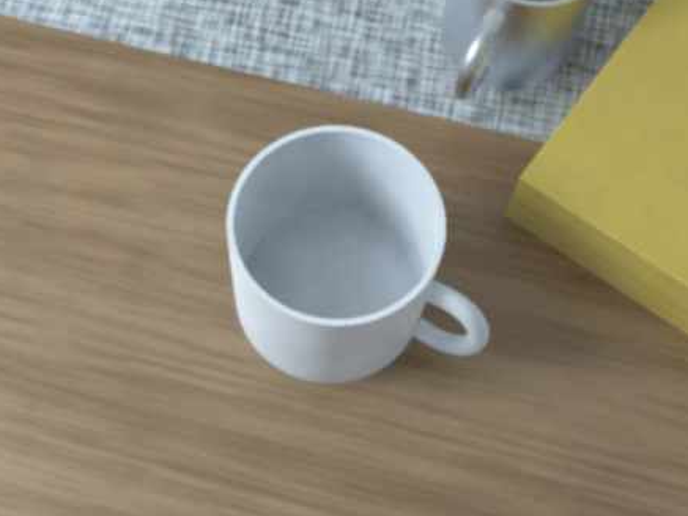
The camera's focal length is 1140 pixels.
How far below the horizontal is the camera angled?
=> around 67 deg
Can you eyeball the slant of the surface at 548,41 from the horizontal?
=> around 90 deg
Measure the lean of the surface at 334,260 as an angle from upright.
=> around 90 deg
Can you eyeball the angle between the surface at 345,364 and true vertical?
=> around 0 deg
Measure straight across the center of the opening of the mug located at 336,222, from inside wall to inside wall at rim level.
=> around 9.4 centimeters
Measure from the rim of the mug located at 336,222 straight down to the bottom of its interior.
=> around 8.6 centimeters
